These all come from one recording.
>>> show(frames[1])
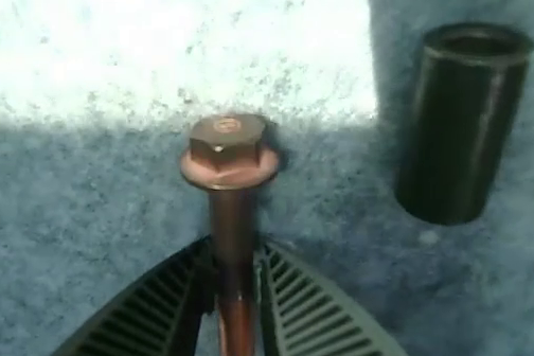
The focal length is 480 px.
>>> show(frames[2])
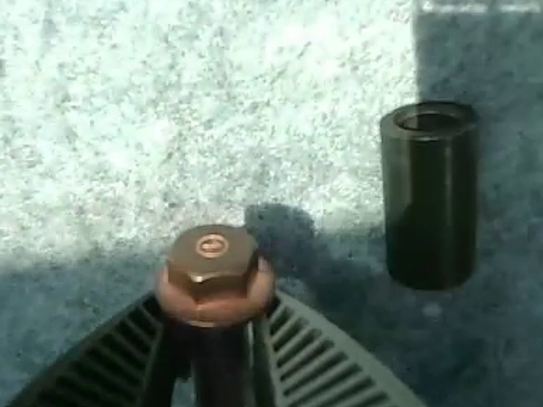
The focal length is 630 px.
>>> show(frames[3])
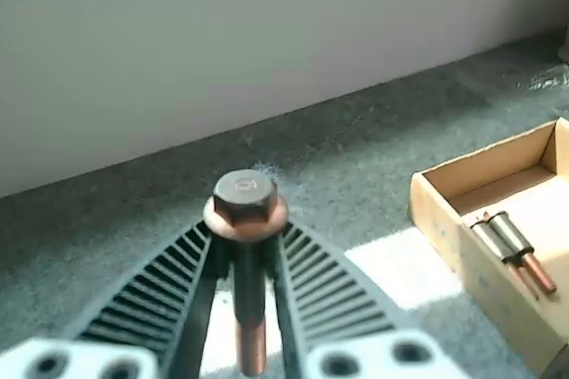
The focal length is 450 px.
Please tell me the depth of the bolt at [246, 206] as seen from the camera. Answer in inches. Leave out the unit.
4.4
